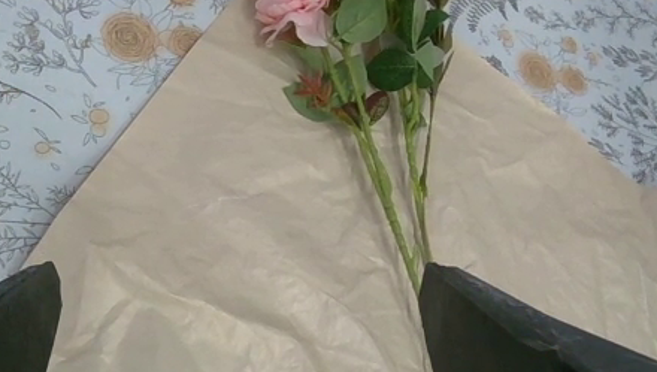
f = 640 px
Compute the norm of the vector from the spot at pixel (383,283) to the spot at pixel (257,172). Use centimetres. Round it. about 11 centimetres
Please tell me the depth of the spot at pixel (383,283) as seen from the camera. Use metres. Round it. about 0.45 metres
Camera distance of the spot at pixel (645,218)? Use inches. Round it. about 23 inches
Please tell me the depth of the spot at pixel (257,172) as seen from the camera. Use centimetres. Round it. about 44 centimetres
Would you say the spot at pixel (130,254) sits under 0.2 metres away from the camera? no
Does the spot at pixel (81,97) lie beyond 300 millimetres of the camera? yes
